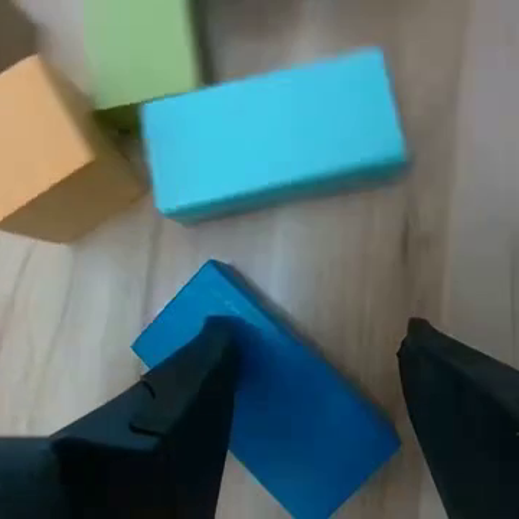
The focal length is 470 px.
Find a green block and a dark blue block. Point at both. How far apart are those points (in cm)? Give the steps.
Green block: pixel (142, 52), depth ≈ 9.9 cm
Dark blue block: pixel (290, 411), depth ≈ 9.4 cm
Gap across the image ≈ 8.1 cm
Depth gap = 9.9 - 9.4 = 0.5 cm
Distance = √(gap across the image² + depth gap²) = √(8.1² + 0.5²) = 8.1 cm
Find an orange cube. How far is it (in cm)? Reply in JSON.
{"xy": [38, 152], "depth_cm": 8.9}
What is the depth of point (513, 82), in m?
0.094
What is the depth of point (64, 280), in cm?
10.6
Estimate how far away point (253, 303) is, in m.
0.095
